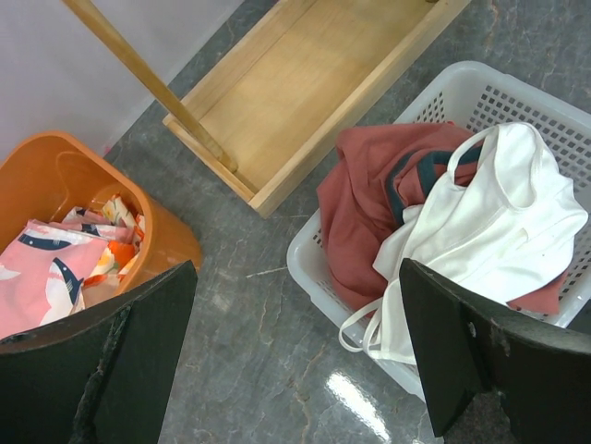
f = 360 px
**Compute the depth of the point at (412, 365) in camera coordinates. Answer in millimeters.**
369

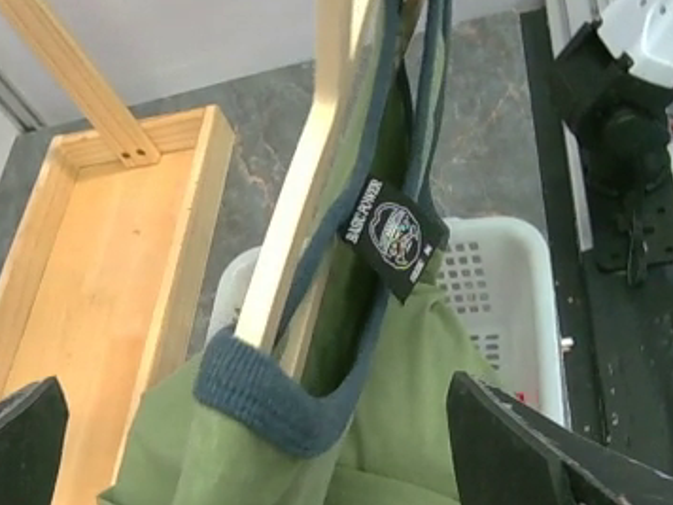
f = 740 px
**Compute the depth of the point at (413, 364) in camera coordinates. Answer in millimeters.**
452

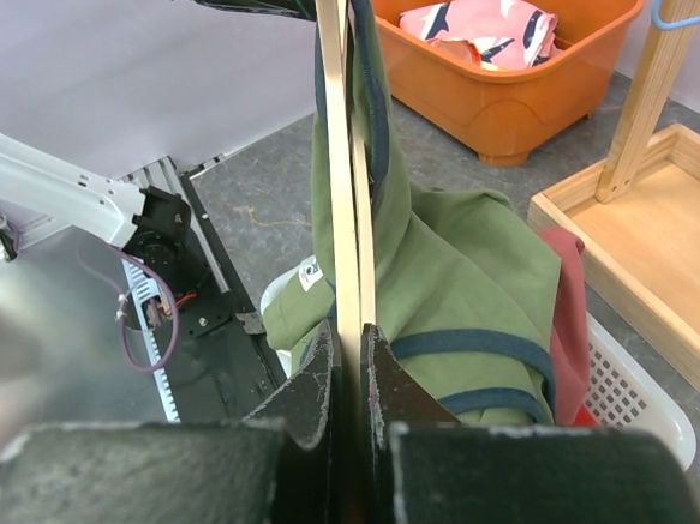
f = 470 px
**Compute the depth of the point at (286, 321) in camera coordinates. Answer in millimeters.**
437

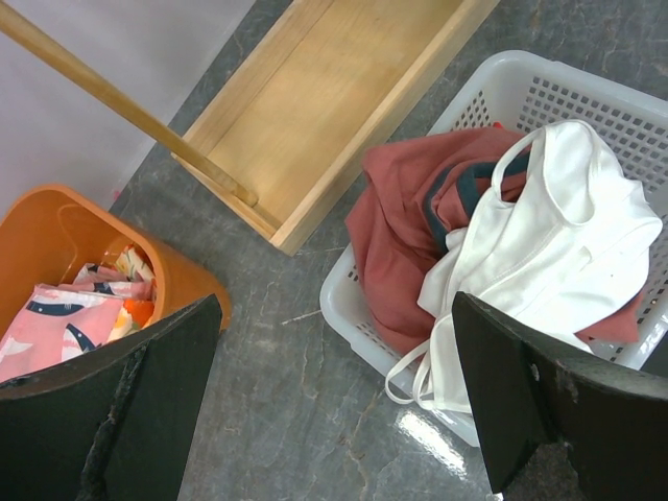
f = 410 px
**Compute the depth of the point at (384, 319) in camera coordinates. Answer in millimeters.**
405

